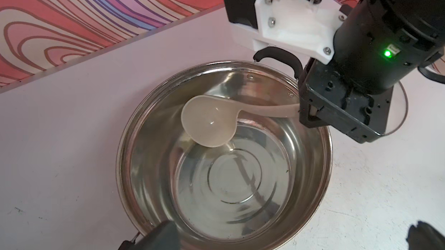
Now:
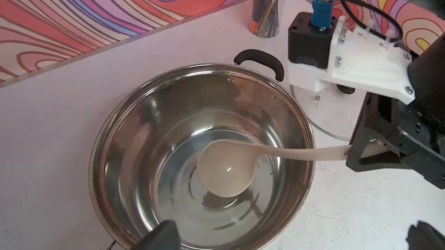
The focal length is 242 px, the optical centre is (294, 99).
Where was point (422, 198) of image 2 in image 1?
[436, 196]
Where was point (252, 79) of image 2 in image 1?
[271, 77]
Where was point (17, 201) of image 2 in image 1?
[49, 189]
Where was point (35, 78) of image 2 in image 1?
[61, 72]
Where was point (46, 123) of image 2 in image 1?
[73, 115]
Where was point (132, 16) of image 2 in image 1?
[150, 10]
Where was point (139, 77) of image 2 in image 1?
[158, 71]
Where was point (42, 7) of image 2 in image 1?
[66, 3]
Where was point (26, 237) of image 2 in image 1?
[59, 223]
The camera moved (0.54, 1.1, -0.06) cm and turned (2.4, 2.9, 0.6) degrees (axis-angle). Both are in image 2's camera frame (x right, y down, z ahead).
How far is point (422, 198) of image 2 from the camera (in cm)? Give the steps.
Match in image 1: (436, 196)
Lens distortion: small, but non-square pixels can throw off triangulation
Depth by eye ≈ 45.0 cm
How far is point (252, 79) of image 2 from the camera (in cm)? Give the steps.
Match in image 1: (271, 77)
Lens distortion: small
With the camera's turn undone = (271, 77) rotated by (-2.4, -2.9, -0.6) degrees = (258, 87)
Disparity in y = 87 - 79 = 8 px, too small to triangulate
Depth by eye ≈ 39.4 cm
